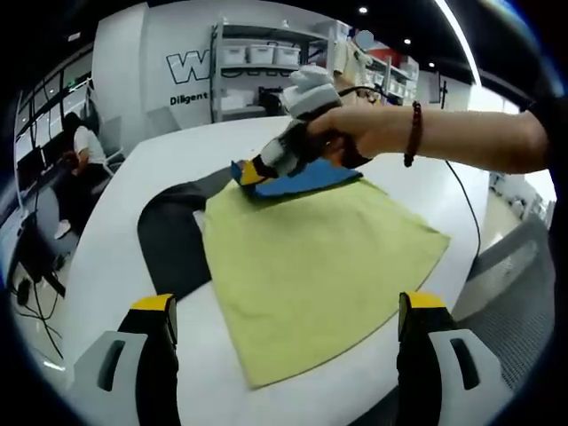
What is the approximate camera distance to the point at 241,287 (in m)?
0.190

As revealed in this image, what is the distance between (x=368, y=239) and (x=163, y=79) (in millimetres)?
2728

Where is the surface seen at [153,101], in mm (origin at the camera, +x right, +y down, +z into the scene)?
(-1712, -1408, 1605)

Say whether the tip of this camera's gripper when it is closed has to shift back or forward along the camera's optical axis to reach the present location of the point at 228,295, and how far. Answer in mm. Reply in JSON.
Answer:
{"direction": "forward", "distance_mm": 55}

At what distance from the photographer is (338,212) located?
1.003ft

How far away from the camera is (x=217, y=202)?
31.0cm

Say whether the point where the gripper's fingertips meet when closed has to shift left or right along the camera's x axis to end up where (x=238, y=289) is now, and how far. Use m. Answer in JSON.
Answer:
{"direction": "left", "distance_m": 0.051}

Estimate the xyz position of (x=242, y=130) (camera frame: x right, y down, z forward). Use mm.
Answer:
(-199, -357, 752)

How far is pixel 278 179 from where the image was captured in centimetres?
37.3

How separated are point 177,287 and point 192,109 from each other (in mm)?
2599

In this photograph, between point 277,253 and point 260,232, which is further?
point 260,232

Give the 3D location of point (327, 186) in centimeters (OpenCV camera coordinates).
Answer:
(7.8, -5.2, 37.2)

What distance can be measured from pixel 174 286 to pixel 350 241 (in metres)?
0.238

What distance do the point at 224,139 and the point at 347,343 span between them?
0.704 metres

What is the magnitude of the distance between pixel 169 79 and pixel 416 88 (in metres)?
5.265

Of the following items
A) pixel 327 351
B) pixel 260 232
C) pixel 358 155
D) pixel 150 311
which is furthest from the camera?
pixel 260 232

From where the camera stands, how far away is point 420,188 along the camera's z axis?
41.1cm

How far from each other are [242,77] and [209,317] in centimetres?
282.8

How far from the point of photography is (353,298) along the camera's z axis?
0.183 metres

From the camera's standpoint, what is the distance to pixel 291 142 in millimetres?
214

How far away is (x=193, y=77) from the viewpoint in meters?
1.746

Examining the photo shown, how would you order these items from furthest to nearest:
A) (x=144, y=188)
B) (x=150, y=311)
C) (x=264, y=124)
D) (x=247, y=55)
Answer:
(x=247, y=55) > (x=264, y=124) > (x=144, y=188) > (x=150, y=311)

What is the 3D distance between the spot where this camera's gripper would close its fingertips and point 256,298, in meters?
0.076

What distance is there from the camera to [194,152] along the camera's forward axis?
1.766 feet

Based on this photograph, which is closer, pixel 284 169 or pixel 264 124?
pixel 284 169

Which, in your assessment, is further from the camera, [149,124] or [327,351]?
[149,124]

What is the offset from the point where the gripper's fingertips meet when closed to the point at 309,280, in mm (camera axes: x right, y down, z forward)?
(26, 26, 78)
